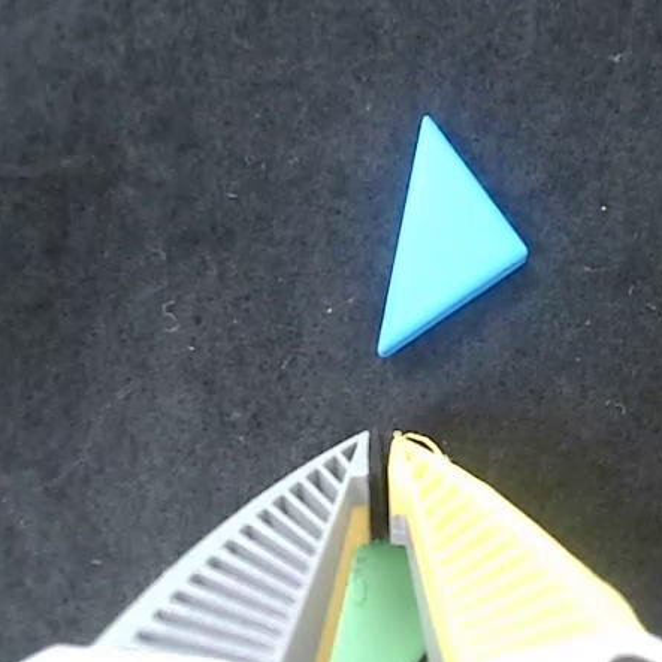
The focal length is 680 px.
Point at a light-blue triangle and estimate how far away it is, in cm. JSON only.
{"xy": [444, 241], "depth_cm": 12.6}
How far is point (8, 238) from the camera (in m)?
0.143
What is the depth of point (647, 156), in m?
0.133
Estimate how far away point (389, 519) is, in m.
0.126
